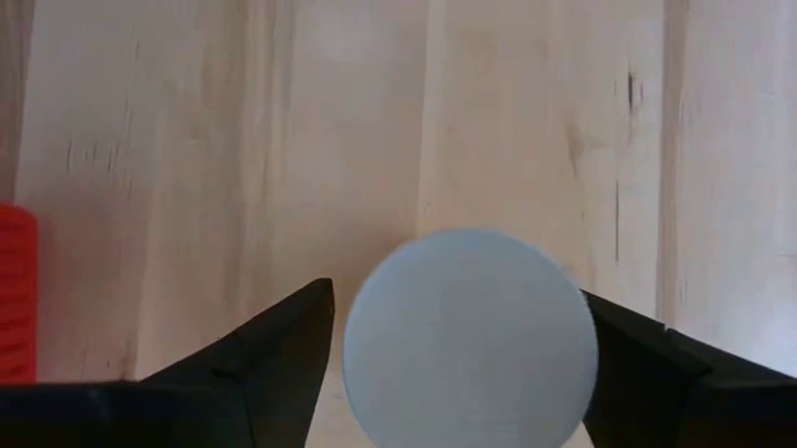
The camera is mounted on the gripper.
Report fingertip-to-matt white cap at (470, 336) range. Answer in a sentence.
The matt white cap at (470, 336) is located 1.6 inches from the end effector's fingertips.
